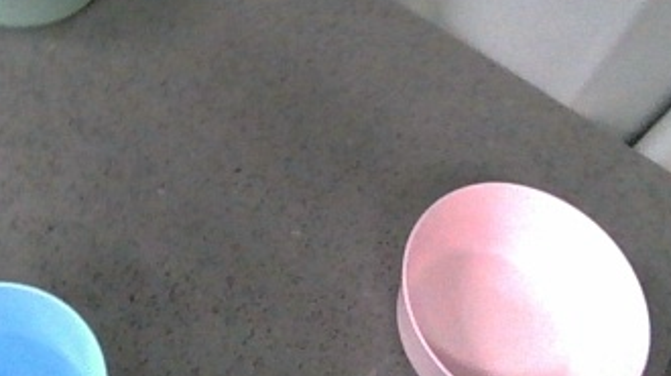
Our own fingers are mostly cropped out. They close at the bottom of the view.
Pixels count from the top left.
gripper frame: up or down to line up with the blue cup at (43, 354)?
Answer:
down
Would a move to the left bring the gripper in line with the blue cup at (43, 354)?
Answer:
yep
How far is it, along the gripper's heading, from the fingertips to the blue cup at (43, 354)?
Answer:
~6.5 in
